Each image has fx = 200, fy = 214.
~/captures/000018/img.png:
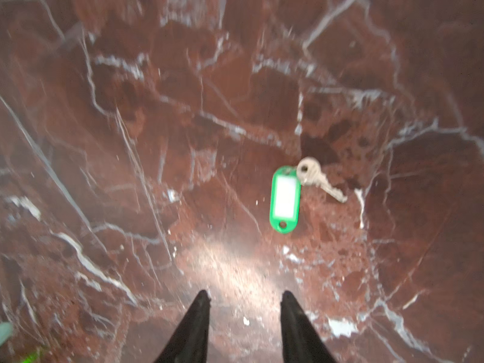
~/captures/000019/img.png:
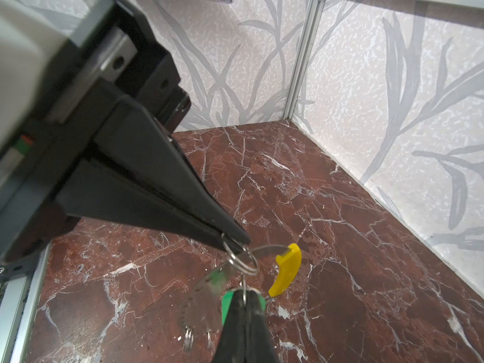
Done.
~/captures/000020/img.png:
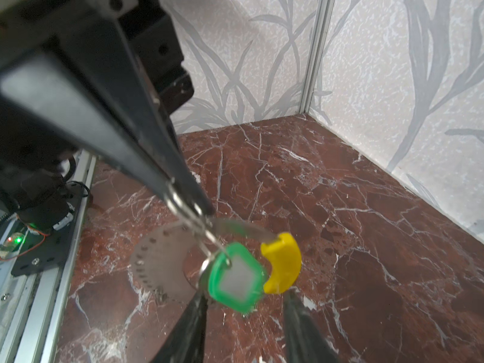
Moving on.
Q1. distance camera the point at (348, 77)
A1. 62.9 cm

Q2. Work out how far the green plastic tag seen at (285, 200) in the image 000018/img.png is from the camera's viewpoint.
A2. 15.5 cm

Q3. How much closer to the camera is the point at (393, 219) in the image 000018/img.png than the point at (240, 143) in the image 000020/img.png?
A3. 47.4 cm

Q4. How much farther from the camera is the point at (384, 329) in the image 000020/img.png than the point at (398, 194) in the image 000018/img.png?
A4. 14.1 cm

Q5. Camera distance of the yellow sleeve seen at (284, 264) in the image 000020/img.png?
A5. 10.4 cm

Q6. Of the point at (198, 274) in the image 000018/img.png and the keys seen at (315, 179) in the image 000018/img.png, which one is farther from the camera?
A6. the point at (198, 274) in the image 000018/img.png

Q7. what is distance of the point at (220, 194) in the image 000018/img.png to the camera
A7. 17.5 cm

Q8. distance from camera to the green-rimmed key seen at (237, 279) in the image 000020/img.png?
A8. 8.6 cm

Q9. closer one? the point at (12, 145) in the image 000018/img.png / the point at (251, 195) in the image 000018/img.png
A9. the point at (251, 195) in the image 000018/img.png

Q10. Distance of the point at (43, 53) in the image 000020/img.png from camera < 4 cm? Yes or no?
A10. no

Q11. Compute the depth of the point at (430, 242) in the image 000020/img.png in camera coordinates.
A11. 38.7 cm

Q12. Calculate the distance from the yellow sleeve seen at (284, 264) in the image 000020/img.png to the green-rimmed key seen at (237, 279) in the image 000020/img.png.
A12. 3.0 cm

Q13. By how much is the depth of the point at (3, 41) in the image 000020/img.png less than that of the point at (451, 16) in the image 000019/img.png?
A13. 31.5 cm

